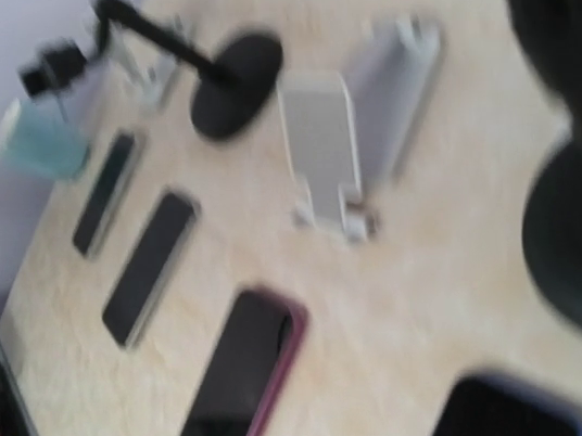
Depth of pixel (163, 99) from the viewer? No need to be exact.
0.61 m.

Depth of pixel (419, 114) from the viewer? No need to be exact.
0.34 m.

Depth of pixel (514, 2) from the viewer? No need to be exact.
0.12 m.

